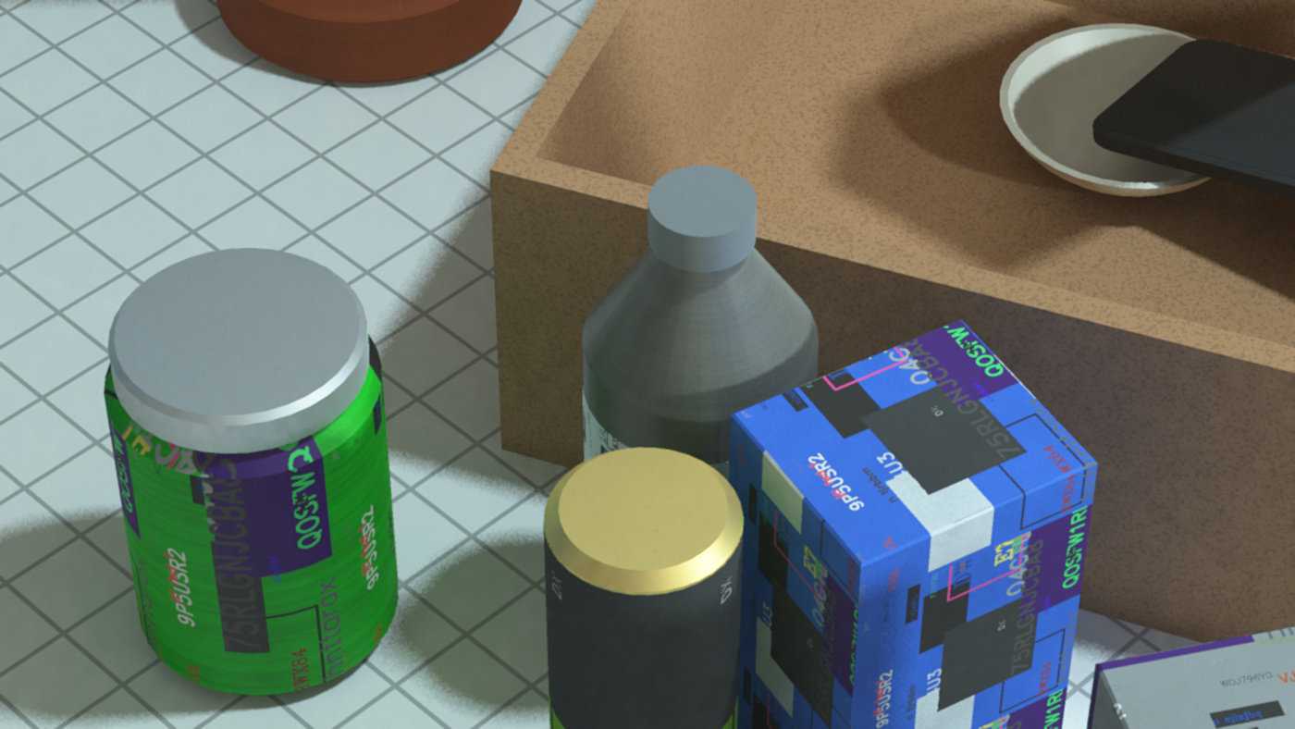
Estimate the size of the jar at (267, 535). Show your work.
Actual size ≈ 13.5 cm
Edge pixels: (221, 249), (292, 691)
Size in the image = √((292 − 221)² + (691 − 249)²) = 448 px
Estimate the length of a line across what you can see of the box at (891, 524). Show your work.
Actual size ≈ 9.5 cm
Edge pixels: (743, 524), (1089, 524)
Size in the image = 1089 − 743 = 346 px
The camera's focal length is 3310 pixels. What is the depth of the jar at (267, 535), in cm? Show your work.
Distance from the camera = focal length × actual size / size in the image = 3310 × 13.5 / 448 = 99.7 cm
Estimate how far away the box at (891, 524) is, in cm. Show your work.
Distance from the camera = focal length × actual size / size in the image = 3310 × 9.5 / 346 = 90.9 cm
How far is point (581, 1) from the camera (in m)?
1.252
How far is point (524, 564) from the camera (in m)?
1.043
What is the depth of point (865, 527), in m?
0.873
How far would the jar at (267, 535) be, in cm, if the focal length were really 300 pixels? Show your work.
Distance from the camera = focal length × actual size / size in the image = 300 × 13.5 / 448 = 9.0 cm
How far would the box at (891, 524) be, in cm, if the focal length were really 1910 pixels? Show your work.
Distance from the camera = focal length × actual size / size in the image = 1910 × 9.5 / 346 = 52.4 cm
